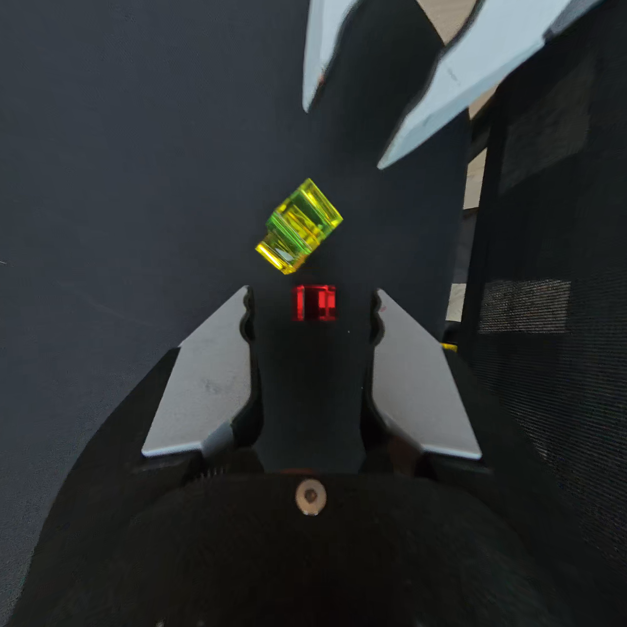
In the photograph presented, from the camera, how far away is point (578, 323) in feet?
0.470

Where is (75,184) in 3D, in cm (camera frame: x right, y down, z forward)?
(-13.3, -7.2, 14.7)

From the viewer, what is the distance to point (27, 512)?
0.137 metres

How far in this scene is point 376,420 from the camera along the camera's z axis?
0.230 ft

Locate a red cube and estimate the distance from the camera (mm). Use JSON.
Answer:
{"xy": [314, 303], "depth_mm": 182}

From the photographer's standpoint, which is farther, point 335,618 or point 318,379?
point 318,379

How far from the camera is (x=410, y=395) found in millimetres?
74

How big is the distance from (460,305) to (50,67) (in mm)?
345

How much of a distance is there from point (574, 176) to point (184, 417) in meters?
0.241

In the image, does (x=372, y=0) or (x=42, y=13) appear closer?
(x=42, y=13)

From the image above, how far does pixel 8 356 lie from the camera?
0.138m

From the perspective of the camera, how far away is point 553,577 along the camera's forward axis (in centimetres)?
4.3

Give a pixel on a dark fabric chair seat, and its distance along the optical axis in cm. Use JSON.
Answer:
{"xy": [136, 169], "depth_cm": 15.7}

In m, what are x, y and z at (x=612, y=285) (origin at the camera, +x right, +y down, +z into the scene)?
(0.150, -0.014, 0.132)

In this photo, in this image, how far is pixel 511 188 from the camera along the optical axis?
208mm

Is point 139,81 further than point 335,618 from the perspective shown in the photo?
Yes

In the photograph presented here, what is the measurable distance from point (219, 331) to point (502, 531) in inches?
3.62

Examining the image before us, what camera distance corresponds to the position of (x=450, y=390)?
76 millimetres

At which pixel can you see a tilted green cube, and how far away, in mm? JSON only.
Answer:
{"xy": [300, 225], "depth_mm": 132}

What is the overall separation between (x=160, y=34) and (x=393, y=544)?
0.843ft
